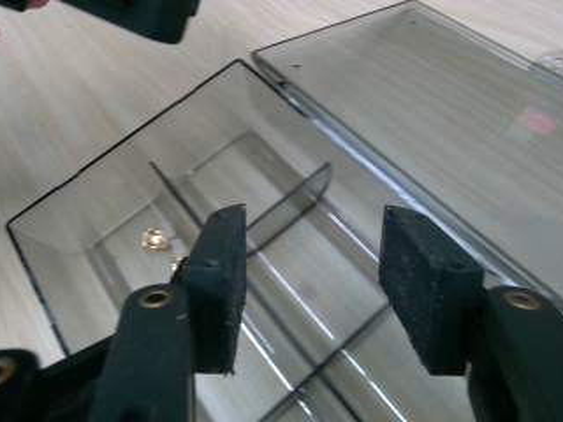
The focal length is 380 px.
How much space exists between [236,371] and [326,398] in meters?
0.04

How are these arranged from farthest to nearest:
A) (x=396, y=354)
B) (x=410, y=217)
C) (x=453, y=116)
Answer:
(x=453, y=116) > (x=396, y=354) > (x=410, y=217)

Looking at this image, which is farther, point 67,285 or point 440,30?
point 440,30

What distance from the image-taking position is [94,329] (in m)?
0.17

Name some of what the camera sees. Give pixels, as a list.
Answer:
- thin dividers [287,206]

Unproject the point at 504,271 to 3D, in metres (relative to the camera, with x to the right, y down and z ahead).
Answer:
(0.093, 0.025, 0.159)

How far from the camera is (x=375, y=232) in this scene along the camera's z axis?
6.79 inches

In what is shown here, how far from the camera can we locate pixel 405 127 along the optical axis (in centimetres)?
19.7

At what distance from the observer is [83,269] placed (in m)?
0.19

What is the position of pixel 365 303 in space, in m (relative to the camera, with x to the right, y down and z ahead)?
(0.035, 0.039, 0.161)

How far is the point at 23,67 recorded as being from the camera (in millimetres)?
267

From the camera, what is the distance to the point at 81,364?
0.210 ft

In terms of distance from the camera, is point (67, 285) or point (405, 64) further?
point (405, 64)

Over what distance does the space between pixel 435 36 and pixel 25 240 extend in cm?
23.4

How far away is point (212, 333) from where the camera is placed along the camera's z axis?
0.07m

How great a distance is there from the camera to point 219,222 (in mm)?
90

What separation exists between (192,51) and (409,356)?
21.6 centimetres

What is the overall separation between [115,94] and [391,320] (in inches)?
8.25
